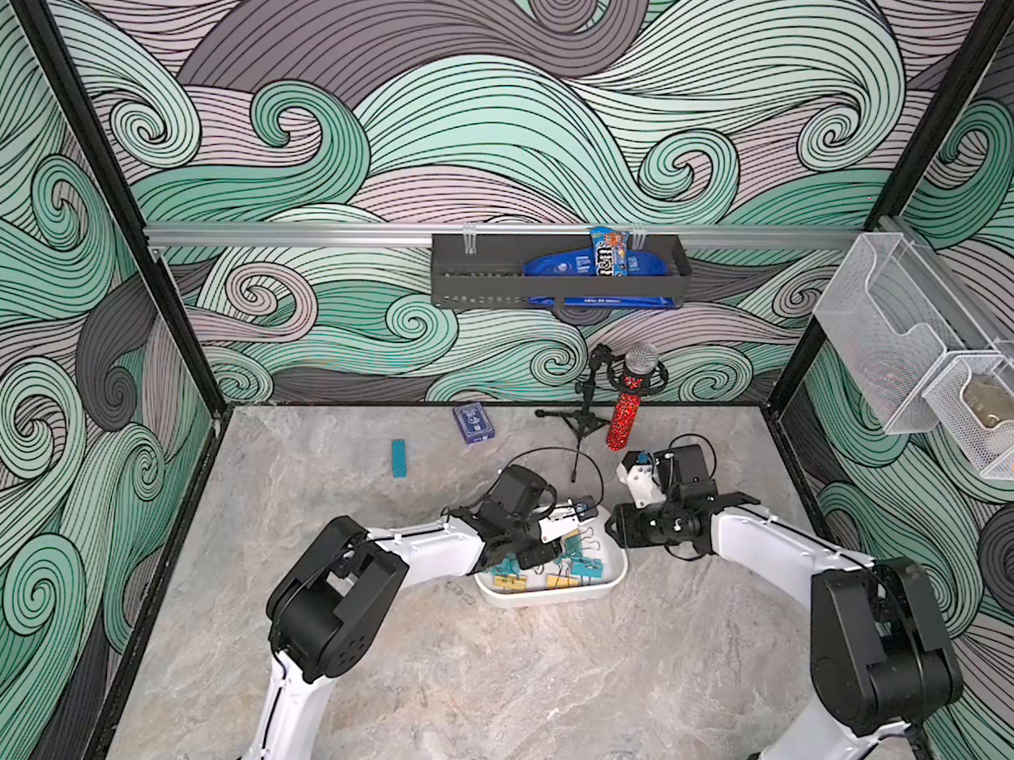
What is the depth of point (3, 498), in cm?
71.1
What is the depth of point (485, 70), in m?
0.83
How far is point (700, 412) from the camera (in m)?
1.23
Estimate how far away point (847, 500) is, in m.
1.05
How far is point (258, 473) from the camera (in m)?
1.13
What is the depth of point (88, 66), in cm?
79.5
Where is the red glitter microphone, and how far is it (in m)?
(641, 363), 0.924 m
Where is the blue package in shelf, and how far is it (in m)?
(568, 262), 0.949 m
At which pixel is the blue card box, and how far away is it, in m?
(475, 425), 1.180 m
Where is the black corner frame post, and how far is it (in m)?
(993, 23), 0.742 m
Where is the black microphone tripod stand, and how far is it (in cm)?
(606, 370), 97.2 cm
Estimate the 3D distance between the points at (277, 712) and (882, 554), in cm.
95.3
